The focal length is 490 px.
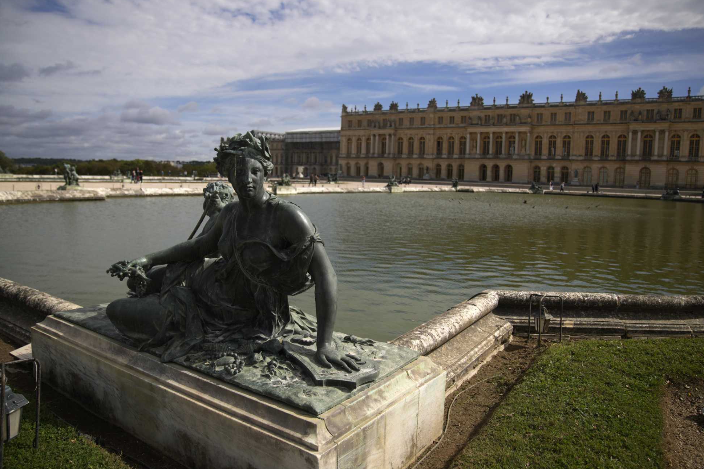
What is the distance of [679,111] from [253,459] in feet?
222

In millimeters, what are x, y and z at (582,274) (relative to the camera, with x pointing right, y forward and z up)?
(4455, 9557, -784)

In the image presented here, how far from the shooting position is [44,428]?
300 cm

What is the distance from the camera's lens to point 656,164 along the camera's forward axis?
185 feet

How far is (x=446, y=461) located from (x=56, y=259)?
9.08 m

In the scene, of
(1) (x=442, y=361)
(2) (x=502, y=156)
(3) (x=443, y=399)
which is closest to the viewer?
(3) (x=443, y=399)

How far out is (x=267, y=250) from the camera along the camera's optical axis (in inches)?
111

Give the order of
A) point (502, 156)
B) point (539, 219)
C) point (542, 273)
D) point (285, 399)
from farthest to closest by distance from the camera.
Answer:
point (502, 156), point (539, 219), point (542, 273), point (285, 399)

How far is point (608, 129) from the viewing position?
60.4 metres

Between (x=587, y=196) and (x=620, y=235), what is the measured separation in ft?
100.0

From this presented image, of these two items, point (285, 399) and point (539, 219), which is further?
point (539, 219)

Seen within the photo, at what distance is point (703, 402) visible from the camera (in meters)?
3.83

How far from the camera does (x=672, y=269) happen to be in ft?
34.1

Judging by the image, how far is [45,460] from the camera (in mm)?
2689

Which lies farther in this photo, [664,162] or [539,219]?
[664,162]

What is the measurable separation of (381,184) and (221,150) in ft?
163

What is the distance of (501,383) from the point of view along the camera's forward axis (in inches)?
166

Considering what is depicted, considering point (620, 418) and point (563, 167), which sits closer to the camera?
point (620, 418)

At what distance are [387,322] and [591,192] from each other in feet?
155

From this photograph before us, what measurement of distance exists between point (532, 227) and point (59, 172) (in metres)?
46.7

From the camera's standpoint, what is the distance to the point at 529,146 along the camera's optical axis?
66019 mm

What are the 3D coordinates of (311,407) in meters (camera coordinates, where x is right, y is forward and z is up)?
(-0.19, 2.32, -0.82)

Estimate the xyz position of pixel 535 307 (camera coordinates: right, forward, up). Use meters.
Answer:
(2.21, 5.92, -0.88)
